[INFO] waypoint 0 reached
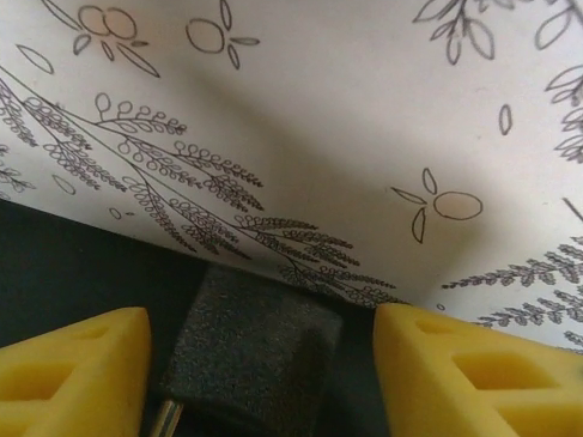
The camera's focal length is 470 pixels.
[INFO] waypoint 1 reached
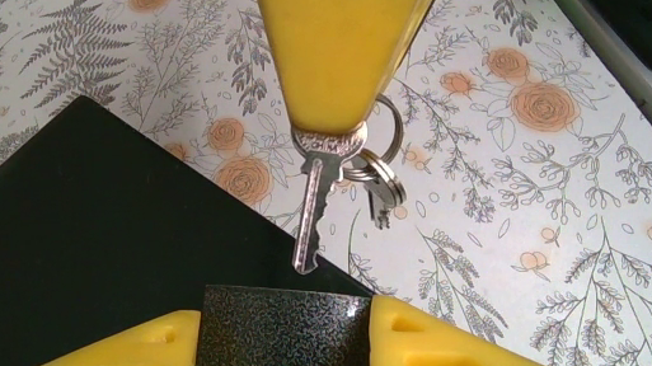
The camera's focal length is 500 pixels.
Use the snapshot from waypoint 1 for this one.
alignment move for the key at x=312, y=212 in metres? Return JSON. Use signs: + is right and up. {"right_m": 0.007, "up_m": 0.016}
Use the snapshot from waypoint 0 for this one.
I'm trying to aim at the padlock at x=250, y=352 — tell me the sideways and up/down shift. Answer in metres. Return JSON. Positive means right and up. {"right_m": -0.003, "up_m": -0.010}
